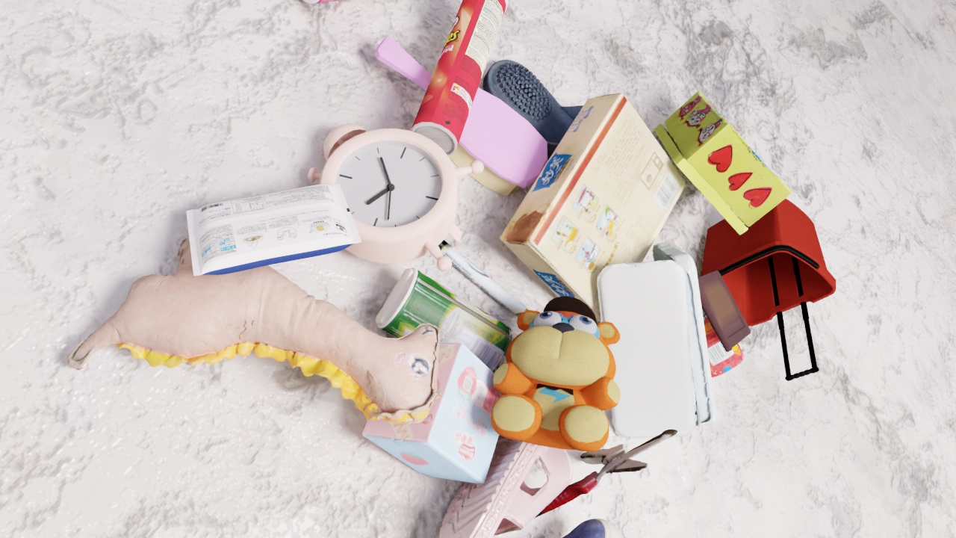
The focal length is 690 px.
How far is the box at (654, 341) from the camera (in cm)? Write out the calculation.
Opposite edges: (660, 243), (681, 435)
True size across the line of sight ≈ 21.7 cm
Size in pixels = √((681 − 660)² + (435 − 243)²) = 193 px
Depth = focal length × true size ÷ size in pixels = 690 × 21.7 ÷ 193 = 77.6 cm
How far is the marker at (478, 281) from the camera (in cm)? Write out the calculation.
Opposite edges: (439, 246), (522, 312)
True size across the line of sight ≈ 11.5 cm
Size in pixels = √((522 − 439)² + (312 − 246)²) = 106 px
Depth = focal length × true size ÷ size in pixels = 690 × 11.5 ÷ 106 = 74.9 cm
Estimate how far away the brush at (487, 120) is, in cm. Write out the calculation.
Opposite edges: (375, 51), (537, 177)
True size across the line of sight ≈ 23.3 cm
Size in pixels = √((537 − 375)² + (177 − 51)²) = 205 px
Depth = focal length × true size ÷ size in pixels = 690 × 23.3 ÷ 205 = 78.4 cm
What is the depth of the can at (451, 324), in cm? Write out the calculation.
Opposite edges: (389, 294), (504, 360)
True size across the line of sight ≈ 13.1 cm
Size in pixels = √((504 − 389)² + (360 − 294)²) = 133 px
Depth = focal length × true size ÷ size in pixels = 690 × 13.1 ÷ 133 = 68.0 cm
